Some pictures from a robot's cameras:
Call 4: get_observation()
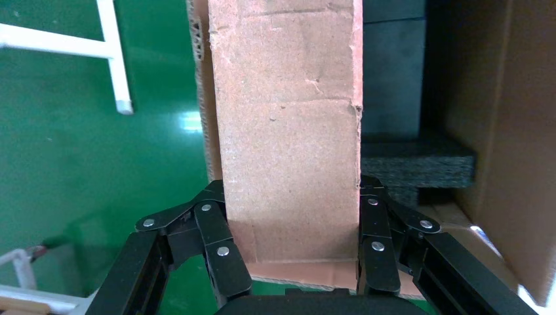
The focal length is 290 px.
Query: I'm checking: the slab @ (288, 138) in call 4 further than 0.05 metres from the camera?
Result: Yes.
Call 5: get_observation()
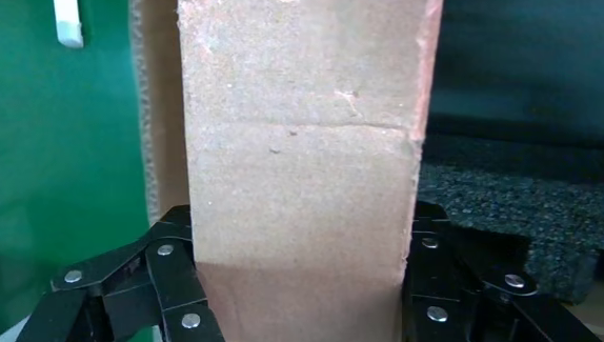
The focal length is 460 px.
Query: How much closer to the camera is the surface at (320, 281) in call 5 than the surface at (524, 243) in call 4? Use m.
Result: 0.14 metres.
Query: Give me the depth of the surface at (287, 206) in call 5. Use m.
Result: About 0.11 metres.
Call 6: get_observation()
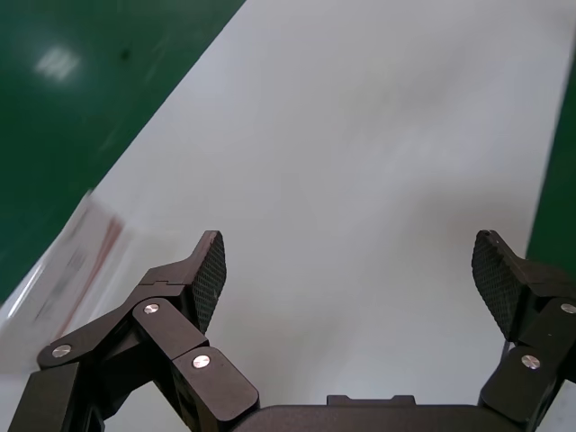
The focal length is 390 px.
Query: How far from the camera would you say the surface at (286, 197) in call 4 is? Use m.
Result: About 0.12 metres.
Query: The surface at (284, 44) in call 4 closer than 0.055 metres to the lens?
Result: No.
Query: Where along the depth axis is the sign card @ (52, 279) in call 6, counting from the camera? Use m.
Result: About 0.51 metres.
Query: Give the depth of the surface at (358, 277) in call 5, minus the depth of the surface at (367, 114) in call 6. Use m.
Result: -0.51 metres.
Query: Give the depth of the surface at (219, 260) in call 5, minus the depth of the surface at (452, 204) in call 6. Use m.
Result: -0.47 metres.
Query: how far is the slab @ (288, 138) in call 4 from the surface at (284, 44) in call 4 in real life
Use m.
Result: About 0.03 metres.
